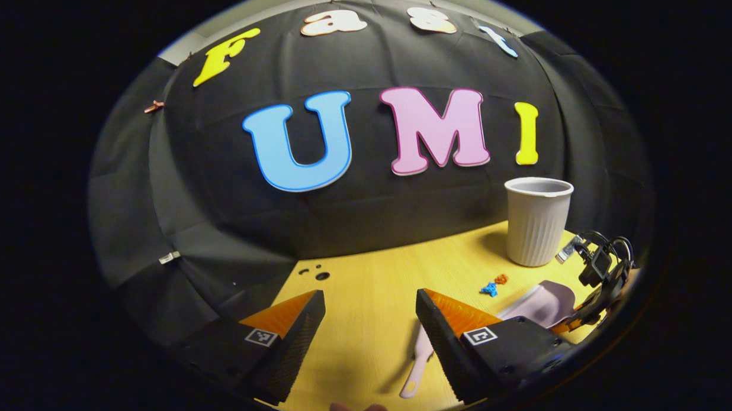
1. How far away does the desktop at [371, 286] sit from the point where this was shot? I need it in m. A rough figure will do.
The desktop at [371, 286] sits about 0.51 meters away.
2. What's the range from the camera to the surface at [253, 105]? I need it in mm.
Roughly 420 millimeters.
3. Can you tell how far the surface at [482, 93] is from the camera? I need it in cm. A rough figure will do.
Somewhere near 45 centimeters.
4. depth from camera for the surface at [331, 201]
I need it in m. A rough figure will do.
Approximately 0.58 meters.
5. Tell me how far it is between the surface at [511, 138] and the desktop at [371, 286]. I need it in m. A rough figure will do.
Just about 0.77 meters.
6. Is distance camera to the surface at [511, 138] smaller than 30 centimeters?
No
